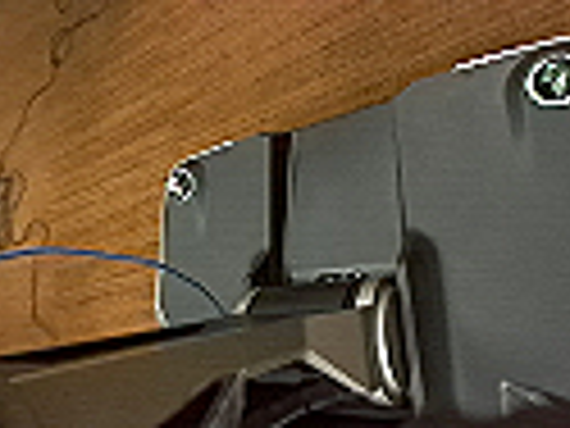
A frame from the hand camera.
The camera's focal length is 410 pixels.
Give me the range from the camera to the point at 52,211. Measure in mm.
1125 millimeters
distance camera the point at 540,321
Measure in mm.
372 millimeters
Is the point at 330,61 further away from the camera than the point at 43,116? Write 1 for yes and 0 for no.
0
What's the depth to the point at 171,34 in mm?
1091 millimeters
